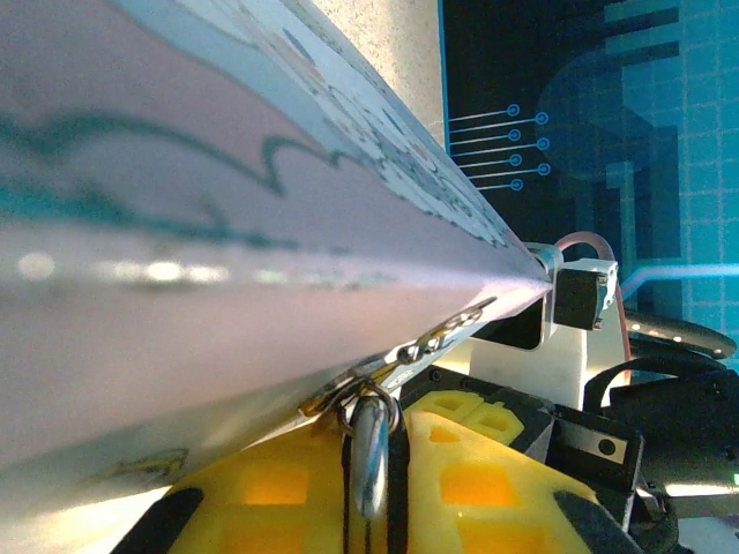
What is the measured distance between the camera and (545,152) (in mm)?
648

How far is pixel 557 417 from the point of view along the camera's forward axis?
184 mm

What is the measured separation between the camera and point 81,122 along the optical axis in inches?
1.48

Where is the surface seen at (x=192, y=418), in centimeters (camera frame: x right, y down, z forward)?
(-2.3, 1.8, 5.7)

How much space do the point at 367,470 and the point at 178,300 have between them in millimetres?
40

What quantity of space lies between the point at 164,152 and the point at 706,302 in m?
0.709

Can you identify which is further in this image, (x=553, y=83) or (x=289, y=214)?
(x=553, y=83)

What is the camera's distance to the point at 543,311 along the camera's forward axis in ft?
0.582

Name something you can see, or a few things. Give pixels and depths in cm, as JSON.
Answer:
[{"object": "shackle", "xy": [372, 456], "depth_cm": 6.6}, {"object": "tin", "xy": [232, 232], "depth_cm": 4.4}]

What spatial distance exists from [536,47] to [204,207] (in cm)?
73.0

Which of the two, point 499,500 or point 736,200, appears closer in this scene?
point 499,500

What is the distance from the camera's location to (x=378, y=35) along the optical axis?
16.00 inches

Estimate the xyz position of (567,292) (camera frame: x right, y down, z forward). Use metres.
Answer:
(0.079, 0.006, 0.179)

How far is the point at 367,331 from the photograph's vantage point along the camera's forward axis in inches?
2.72

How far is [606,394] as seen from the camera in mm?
256

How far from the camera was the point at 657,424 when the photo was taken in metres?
0.216

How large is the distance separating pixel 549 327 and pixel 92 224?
0.585 feet

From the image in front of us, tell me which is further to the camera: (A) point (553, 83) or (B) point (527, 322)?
(A) point (553, 83)
